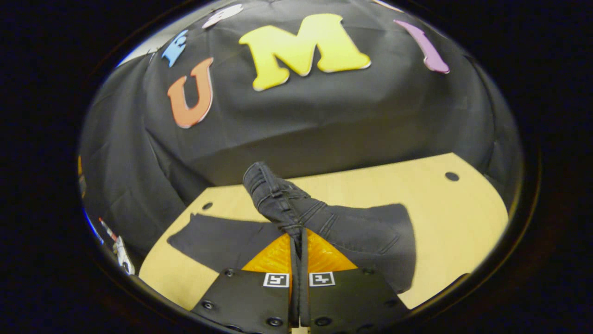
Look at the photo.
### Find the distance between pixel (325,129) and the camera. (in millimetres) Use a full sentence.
Pixel (325,129) appears at a camera distance of 459 millimetres.

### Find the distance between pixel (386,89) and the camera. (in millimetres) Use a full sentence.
Pixel (386,89) appears at a camera distance of 340 millimetres.

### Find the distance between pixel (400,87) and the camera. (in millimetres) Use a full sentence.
Pixel (400,87) appears at a camera distance of 327 millimetres.

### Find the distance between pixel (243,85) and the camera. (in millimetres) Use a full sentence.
Pixel (243,85) appears at a camera distance of 412 millimetres.

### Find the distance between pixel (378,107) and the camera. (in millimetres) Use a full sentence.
Pixel (378,107) appears at a camera distance of 384 millimetres.

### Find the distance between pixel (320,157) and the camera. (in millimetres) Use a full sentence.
Pixel (320,157) appears at a camera distance of 534 millimetres.

